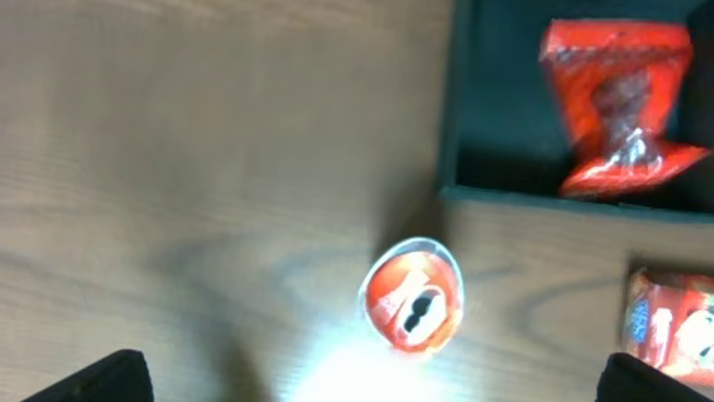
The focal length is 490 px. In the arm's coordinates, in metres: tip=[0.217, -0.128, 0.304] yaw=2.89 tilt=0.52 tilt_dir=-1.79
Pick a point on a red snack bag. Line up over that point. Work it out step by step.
Red snack bag: at (617, 62)
Going straight down, the gripper lands at: (373, 276)
Gap right in the picture ~ 0.187 m
Gap up in the picture ~ 0.163 m
Picture right, in the arm's axes = (cos(yaw), sin(yaw)) = (cos(2.89), sin(2.89)) = (-0.969, 0.249)
Picture up, in the arm's axes = (-sin(yaw), cos(yaw)) = (-0.249, -0.969)
Move = gap right * picture right + gap up * picture up = 0.187 * (-0.969, 0.249) + 0.163 * (-0.249, -0.969) = (-0.222, -0.111) m
New position = tip + move = (0.217, -0.128) + (-0.222, -0.111) = (-0.005, -0.239) m
Distance to move = sqrt((-0.222)**2 + (-0.111)**2) = 0.248 m
Already lined up (within 0.02 m)? 0.248 >= 0.02, so no
